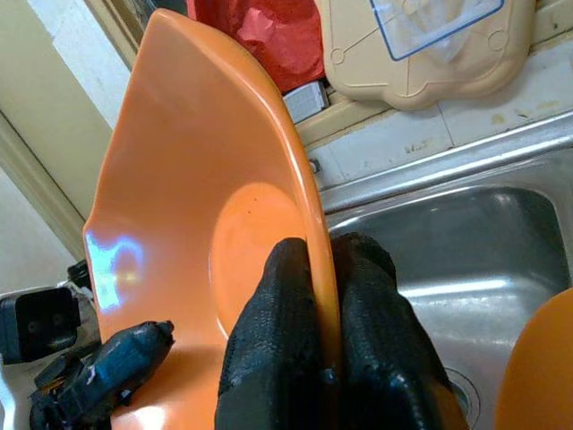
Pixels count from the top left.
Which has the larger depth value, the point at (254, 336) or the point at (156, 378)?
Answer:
the point at (156, 378)
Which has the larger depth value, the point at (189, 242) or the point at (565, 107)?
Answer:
the point at (565, 107)
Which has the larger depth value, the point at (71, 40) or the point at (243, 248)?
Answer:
the point at (71, 40)
